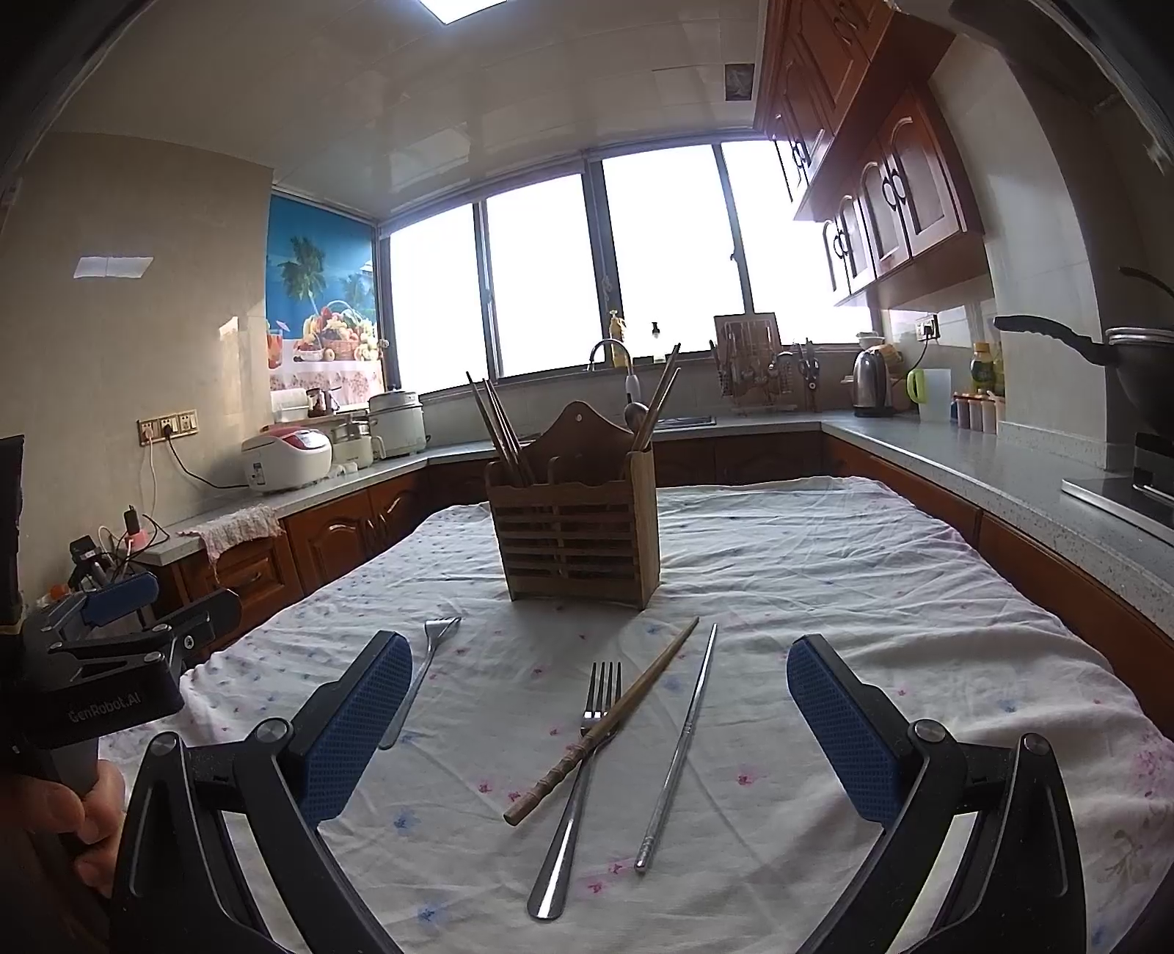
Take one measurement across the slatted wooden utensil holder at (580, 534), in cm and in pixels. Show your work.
True size ≈ 18.8 cm
Edge pixels: (566, 407), (578, 597)
Size in the image = √((578 - 566)² + (597 - 407)²) = 190 px
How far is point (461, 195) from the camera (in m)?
2.05
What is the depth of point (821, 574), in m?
0.39
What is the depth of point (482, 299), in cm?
220.5
